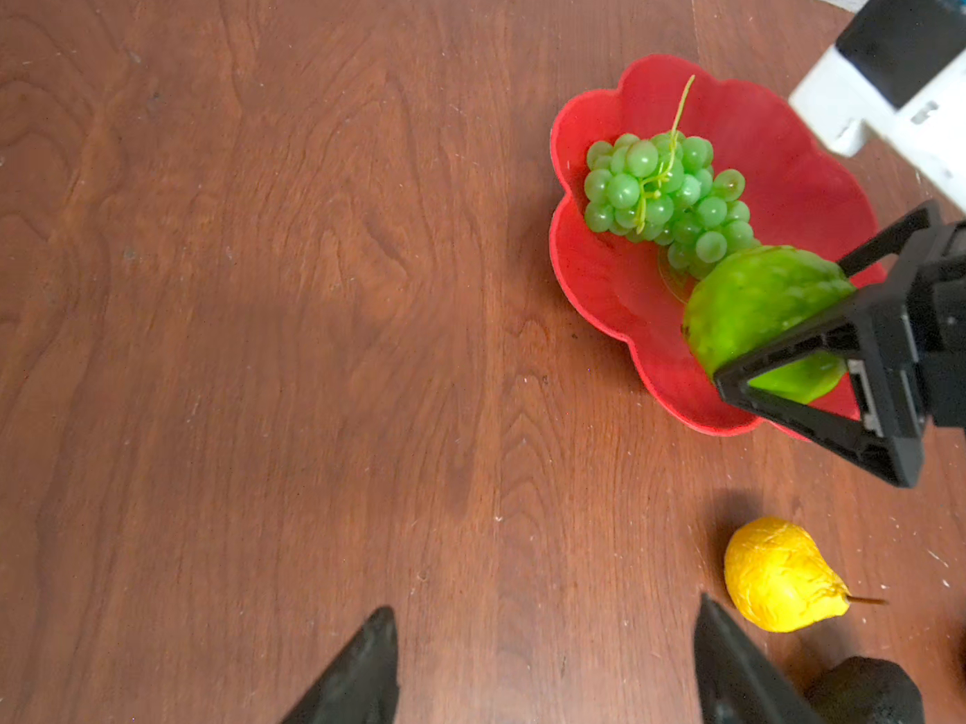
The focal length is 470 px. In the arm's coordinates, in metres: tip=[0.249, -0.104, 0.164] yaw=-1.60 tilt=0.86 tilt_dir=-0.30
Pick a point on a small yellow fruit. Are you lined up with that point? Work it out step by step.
Small yellow fruit: at (784, 586)
Going straight down, the gripper lands at: (456, 576)
Error right in the picture ~ 0.158 m
Error up in the picture ~ -0.006 m
Picture right, in the arm's axes = (cos(yaw), sin(yaw)) = (cos(-1.60), sin(-1.60)) = (-0.029, -1.000)
Picture up, in the arm's axes = (-sin(yaw), cos(yaw)) = (1.000, -0.029)
Move = error right * picture right + error up * picture up = 0.158 * (-0.029, -1.000) + (-0.006) * (1.000, -0.029) = (-0.011, -0.158) m
Target = tip + move = (0.249, -0.104) + (-0.011, -0.158) = (0.238, -0.262) m
Distance to move = sqrt((-0.011)**2 + (-0.158)**2) = 0.158 m
Lined up (within 0.02 m)? 0.158 >= 0.02, so no
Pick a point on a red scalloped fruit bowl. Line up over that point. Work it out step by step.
Red scalloped fruit bowl: at (807, 199)
Going straight down, the gripper lands at: (456, 576)
Error right in the picture ~ 0.241 m
Error up in the picture ~ 0.237 m
Picture right, in the arm's axes = (cos(yaw), sin(yaw)) = (cos(-1.60), sin(-1.60)) = (-0.029, -1.000)
Picture up, in the arm's axes = (-sin(yaw), cos(yaw)) = (1.000, -0.029)
Move = error right * picture right + error up * picture up = 0.241 * (-0.029, -1.000) + 0.237 * (1.000, -0.029) = (0.230, -0.248) m
Target = tip + move = (0.249, -0.104) + (0.230, -0.248) = (0.479, -0.352) m
Distance to move = sqrt(0.230**2 + (-0.248)**2) = 0.338 m
Lined up before the move (within 0.02 m)? 0.338 >= 0.02, so no
